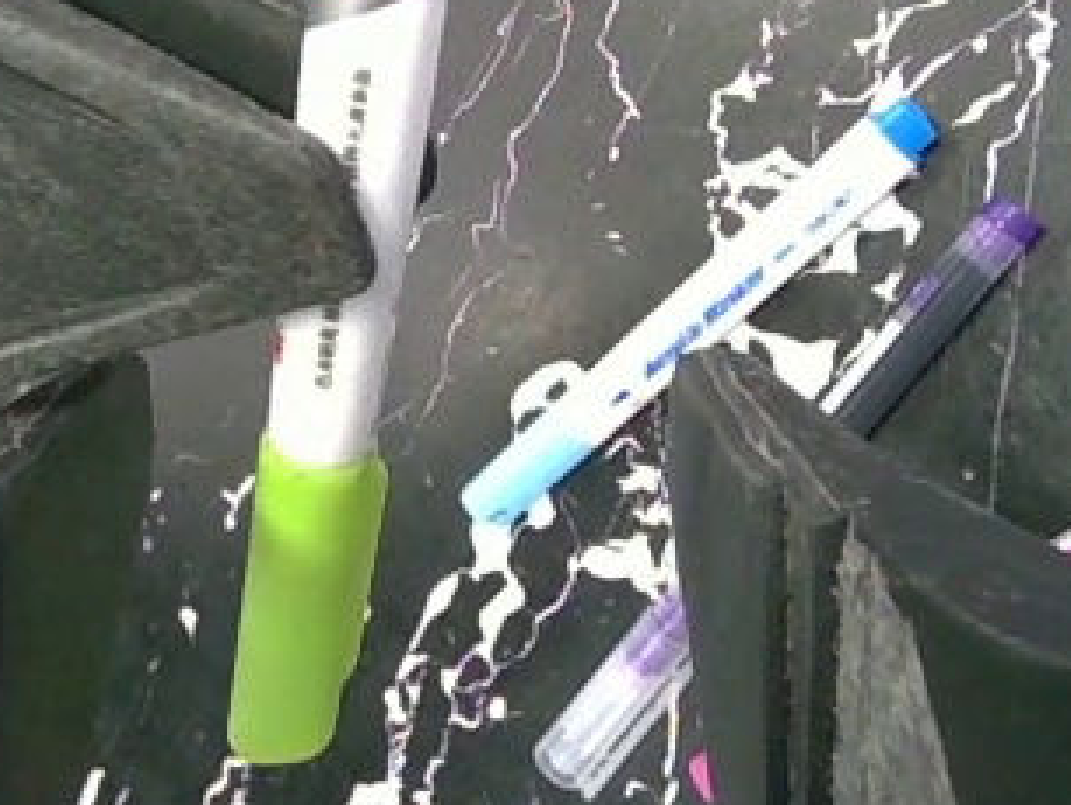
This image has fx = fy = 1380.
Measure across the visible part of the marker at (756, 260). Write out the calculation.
Actual span ≈ 12.4 cm
Opposite edges: (471, 508), (926, 114)
Span in the image = √((926 − 471)² + (508 − 114)²) = 602 px
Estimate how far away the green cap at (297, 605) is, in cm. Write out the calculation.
Actual span ≈ 1.2 cm
Opposite edges: (244, 599), (366, 614)
Span in the image = √((366 − 244)² + (614 − 599)²) = 123 px
Depth = focal length × actual span ÷ span in the image = 1380 × 1.2 ÷ 123 = 13.5 cm
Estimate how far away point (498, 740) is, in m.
0.289
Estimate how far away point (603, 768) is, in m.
0.268
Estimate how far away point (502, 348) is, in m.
0.304
